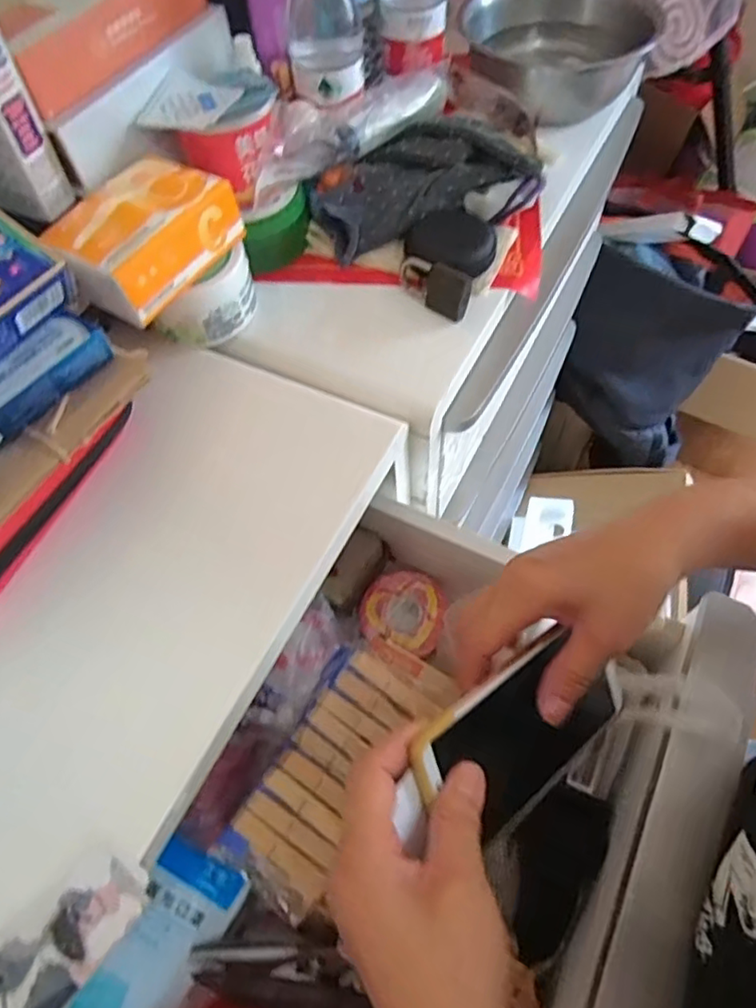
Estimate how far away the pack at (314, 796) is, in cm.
40.3
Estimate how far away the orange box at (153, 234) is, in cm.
43.8
